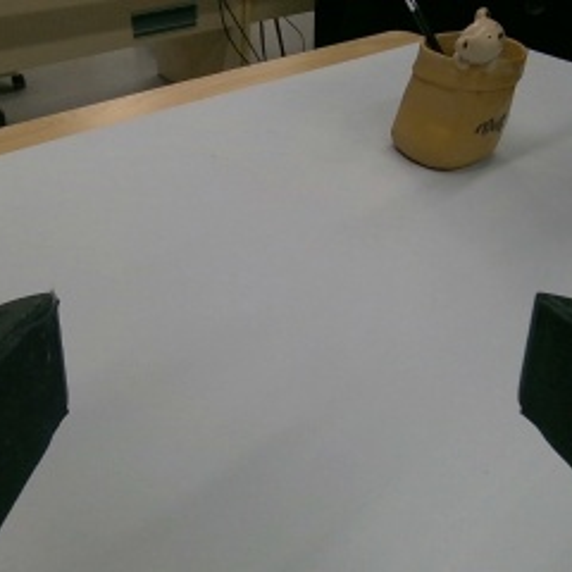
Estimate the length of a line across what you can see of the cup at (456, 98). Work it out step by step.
Physical span: about 7.4 cm
Opposite edges: (407, 82), (507, 115)
Span in the image = sqrt((507 - 407)^2 + (115 - 82)^2) = 105 px
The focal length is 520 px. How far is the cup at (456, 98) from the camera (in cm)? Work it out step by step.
Distance from the camera = focal length * physical span / span in the image = 520 * 7.4 / 105 = 36.6 cm
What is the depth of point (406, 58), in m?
0.57
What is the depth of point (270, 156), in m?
0.40
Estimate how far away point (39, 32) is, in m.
1.34
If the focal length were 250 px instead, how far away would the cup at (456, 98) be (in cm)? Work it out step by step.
Distance from the camera = focal length * physical span / span in the image = 250 * 7.4 / 105 = 17.6 cm
